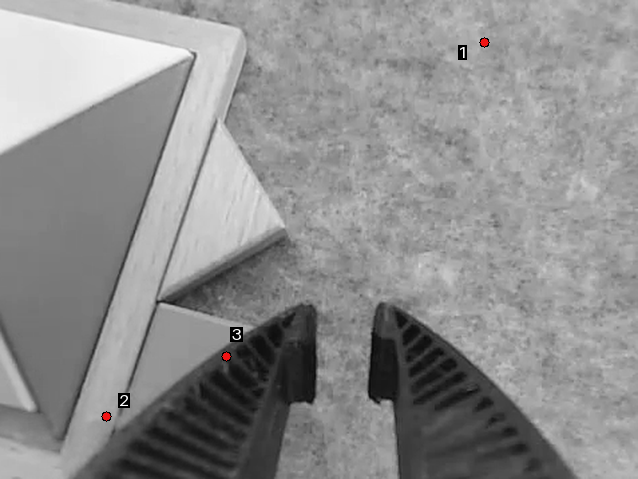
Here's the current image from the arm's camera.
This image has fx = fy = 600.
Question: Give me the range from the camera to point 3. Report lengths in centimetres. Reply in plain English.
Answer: Estimated at 10.6 centimeters.

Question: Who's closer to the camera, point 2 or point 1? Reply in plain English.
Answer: Point 2, by the look of it.

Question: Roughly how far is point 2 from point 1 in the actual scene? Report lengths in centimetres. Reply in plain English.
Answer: Close to 13.3 centimeters.

